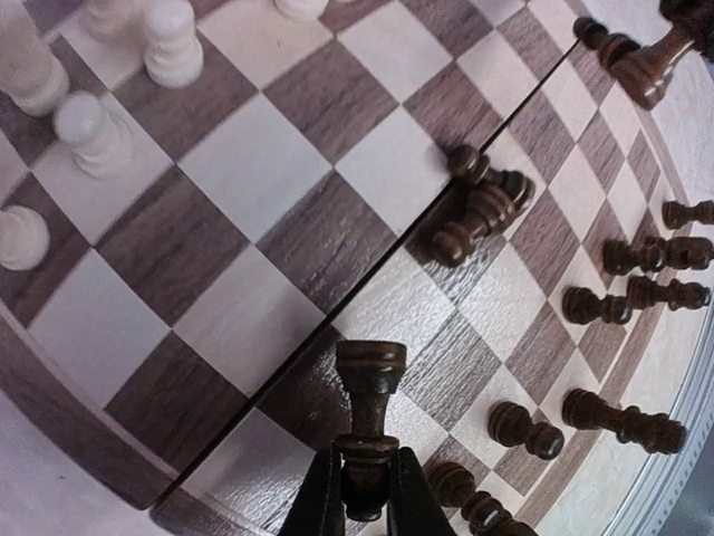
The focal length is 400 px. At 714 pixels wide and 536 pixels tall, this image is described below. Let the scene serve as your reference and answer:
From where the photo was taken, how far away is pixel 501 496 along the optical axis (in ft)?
0.437

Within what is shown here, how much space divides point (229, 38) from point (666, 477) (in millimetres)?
424

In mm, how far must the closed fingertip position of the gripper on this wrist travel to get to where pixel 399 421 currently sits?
24

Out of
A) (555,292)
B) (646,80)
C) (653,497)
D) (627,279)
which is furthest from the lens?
(653,497)

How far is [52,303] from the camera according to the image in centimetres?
8.1

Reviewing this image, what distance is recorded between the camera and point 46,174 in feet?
0.261

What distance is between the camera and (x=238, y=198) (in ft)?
0.323

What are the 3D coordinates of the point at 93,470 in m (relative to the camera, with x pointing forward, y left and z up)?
(0.083, 0.074, -0.057)

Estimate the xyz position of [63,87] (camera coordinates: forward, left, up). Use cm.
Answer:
(7.7, 7.9, 4.8)

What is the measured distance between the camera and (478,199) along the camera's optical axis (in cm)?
11.0

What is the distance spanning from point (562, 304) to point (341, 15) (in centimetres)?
13.1

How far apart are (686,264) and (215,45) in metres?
0.212

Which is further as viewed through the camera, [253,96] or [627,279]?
[627,279]

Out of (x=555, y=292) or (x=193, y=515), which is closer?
(x=193, y=515)

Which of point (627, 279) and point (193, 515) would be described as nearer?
point (193, 515)

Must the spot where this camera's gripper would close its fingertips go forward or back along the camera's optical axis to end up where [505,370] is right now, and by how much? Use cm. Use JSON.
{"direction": "forward", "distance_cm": 3.6}

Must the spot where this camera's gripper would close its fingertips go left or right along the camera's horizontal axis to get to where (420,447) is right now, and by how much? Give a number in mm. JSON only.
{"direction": "right", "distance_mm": 19}

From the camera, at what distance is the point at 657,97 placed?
0.082 metres

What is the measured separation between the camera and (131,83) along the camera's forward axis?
0.285ft

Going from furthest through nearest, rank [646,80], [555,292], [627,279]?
[627,279]
[555,292]
[646,80]

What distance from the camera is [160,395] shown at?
91mm

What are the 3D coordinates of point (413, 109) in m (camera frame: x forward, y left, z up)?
(0.116, -0.017, 0.049)

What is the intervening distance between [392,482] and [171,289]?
70 mm

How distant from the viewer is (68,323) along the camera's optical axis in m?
0.083

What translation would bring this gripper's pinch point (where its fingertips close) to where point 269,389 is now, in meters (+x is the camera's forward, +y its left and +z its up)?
(0.007, 0.025, 0.018)

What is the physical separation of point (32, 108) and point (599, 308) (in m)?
0.190

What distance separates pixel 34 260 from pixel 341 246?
0.276 ft
